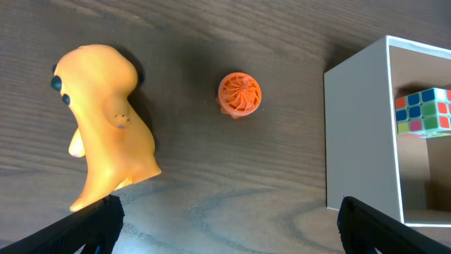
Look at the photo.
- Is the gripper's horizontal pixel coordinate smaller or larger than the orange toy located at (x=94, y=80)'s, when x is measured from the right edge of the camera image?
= smaller
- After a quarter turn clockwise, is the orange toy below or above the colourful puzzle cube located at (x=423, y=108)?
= above
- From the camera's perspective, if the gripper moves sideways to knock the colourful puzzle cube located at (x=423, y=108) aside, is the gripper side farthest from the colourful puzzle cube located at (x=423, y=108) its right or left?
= left
